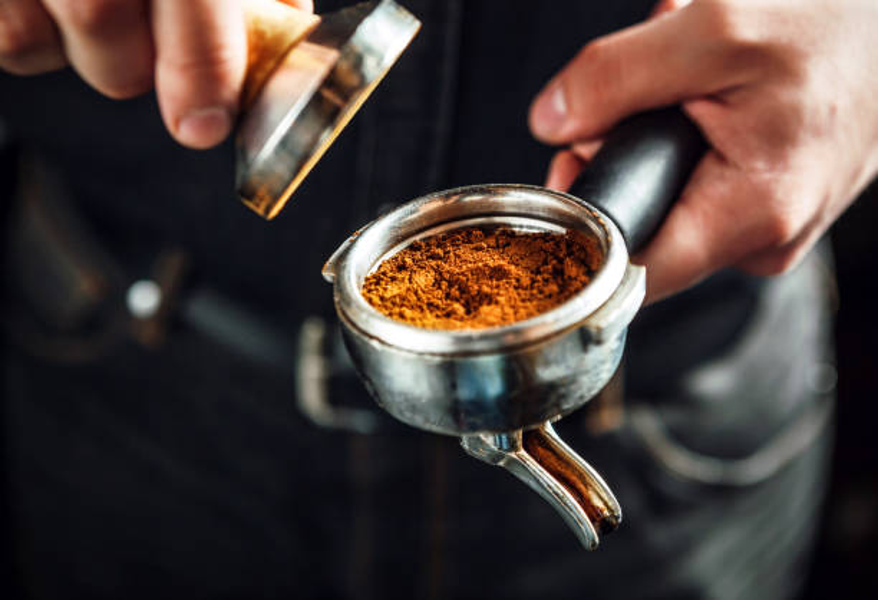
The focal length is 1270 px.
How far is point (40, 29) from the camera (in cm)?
33.6
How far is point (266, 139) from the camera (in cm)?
30.7
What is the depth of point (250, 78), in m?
0.328
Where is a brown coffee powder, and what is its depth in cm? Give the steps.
Pixel: (482, 276)
Opposite edges: (365, 293), (600, 261)
Apparent size = √((600 - 365)² + (293 - 261)²) = 237 px
Real size ≈ 5.6 cm
Depth = focal length · real size / apparent size = 1270 · 5.6 / 237 = 30.0 cm
